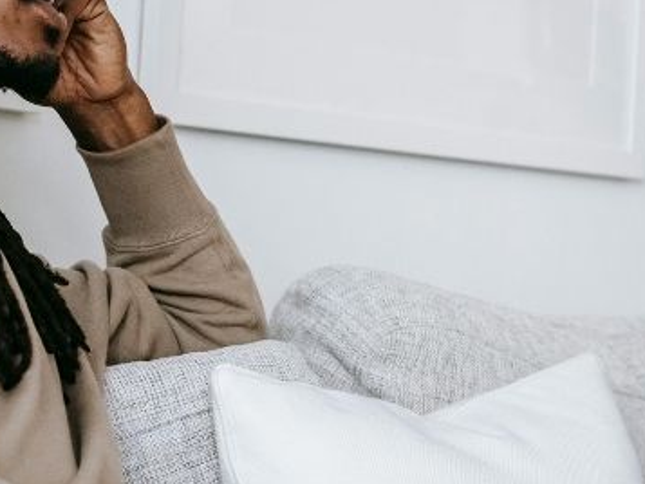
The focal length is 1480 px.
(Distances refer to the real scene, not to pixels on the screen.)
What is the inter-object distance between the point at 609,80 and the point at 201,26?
71cm

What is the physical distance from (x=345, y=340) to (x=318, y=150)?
49cm

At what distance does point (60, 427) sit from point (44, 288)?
0.15 meters

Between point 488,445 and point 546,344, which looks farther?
point 546,344

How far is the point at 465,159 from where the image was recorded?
6.97 ft

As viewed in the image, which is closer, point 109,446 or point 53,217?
point 109,446

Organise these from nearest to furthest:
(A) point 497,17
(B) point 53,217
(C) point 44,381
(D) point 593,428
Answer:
(C) point 44,381 < (D) point 593,428 < (B) point 53,217 < (A) point 497,17

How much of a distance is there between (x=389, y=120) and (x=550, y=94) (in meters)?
0.31

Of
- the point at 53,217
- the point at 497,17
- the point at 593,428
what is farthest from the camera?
the point at 497,17

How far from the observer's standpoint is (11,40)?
1320mm

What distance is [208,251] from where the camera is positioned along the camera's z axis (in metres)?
1.62

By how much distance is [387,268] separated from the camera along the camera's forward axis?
2.06 m

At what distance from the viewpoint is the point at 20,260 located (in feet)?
4.34

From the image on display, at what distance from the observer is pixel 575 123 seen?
7.32ft

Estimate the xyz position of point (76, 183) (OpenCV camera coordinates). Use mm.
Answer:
(-292, -71, 1813)

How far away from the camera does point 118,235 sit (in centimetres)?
163

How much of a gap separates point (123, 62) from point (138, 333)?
0.29m

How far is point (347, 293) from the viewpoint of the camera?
161 centimetres

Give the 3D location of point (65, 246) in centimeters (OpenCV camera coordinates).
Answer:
(-30, 0, 180)

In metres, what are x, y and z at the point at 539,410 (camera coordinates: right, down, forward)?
(0.22, 0.17, 1.47)

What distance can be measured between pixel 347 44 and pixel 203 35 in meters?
0.22

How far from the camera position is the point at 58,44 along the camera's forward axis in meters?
1.37
